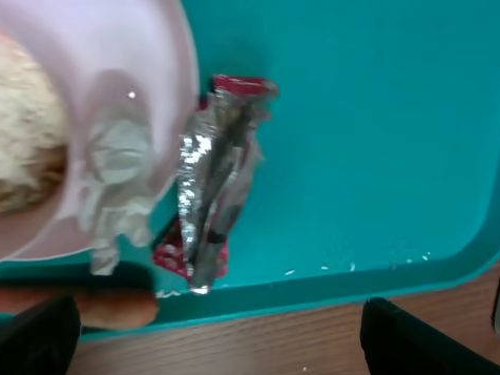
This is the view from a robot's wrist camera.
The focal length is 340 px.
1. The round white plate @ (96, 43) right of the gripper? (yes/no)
no
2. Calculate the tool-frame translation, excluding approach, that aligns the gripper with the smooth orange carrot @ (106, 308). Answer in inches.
left: 2.7 and down: 3.3
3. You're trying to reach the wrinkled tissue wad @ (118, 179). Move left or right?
left
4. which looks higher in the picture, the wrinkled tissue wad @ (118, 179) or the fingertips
the wrinkled tissue wad @ (118, 179)
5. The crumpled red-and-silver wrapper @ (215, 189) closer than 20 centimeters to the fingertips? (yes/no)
yes
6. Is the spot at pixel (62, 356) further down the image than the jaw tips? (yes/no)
yes
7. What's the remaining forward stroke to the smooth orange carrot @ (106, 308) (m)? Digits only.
0.083
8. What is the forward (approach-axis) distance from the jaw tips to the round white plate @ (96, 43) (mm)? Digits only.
119
